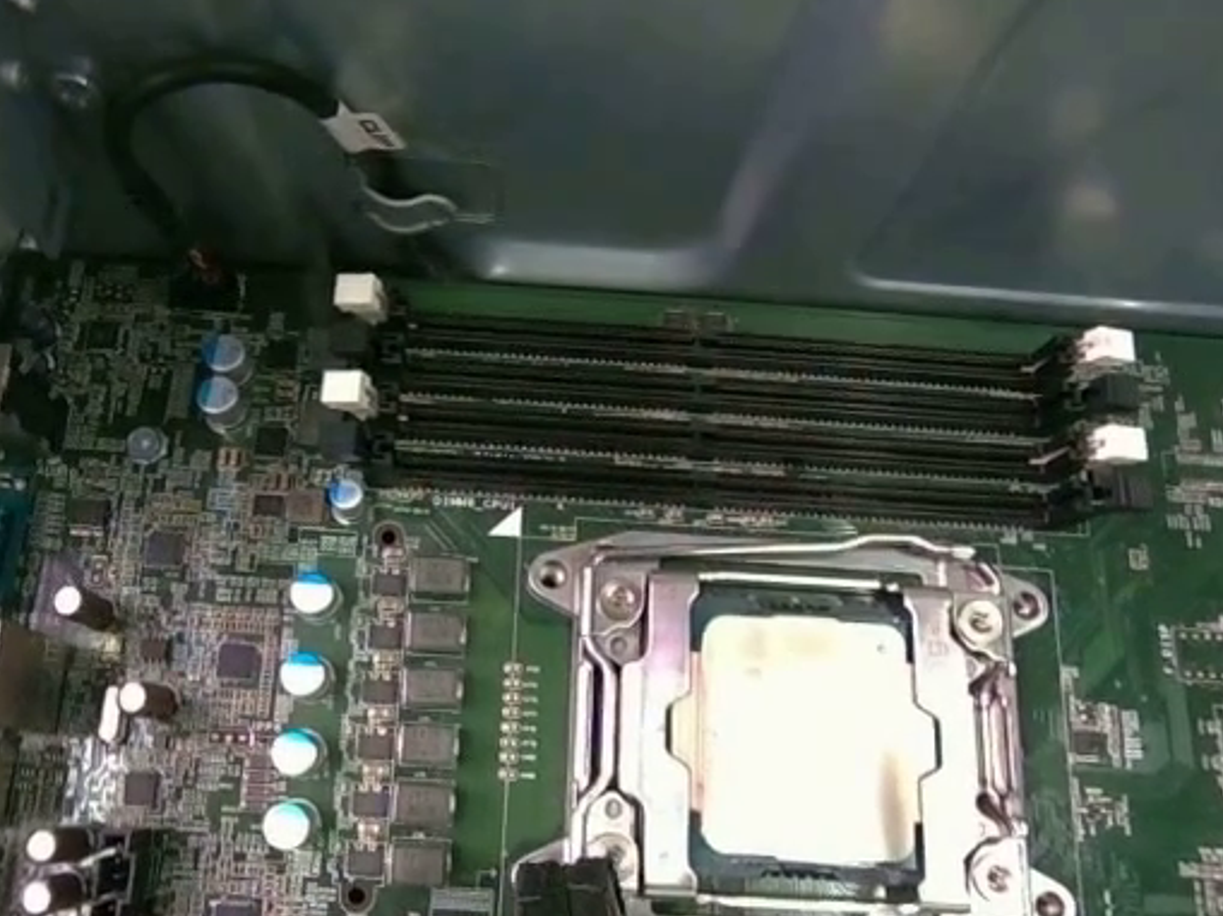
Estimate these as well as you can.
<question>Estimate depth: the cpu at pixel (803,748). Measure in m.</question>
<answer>0.173 meters</answer>
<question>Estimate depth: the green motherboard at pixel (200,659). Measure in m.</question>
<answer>0.181 meters</answer>
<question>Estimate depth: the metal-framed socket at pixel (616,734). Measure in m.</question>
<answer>0.175 meters</answer>
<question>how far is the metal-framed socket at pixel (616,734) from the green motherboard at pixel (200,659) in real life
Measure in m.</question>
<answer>0.080 meters</answer>
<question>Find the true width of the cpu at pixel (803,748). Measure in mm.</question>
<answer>50 millimeters</answer>
